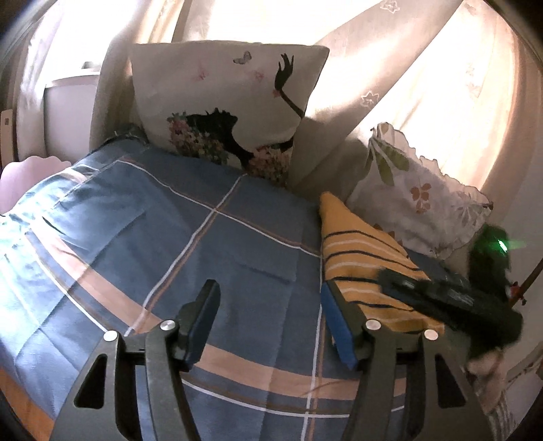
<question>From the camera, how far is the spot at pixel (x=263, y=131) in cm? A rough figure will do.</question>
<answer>Around 34 centimetres.</answer>
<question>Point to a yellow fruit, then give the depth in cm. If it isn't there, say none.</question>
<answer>none</answer>
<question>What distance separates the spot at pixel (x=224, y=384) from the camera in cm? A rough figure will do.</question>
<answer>Around 14 centimetres.</answer>
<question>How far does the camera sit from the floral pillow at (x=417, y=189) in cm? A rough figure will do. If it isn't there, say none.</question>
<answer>Around 39 centimetres.</answer>
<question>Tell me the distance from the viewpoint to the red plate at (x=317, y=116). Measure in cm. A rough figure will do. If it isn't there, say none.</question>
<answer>none</answer>
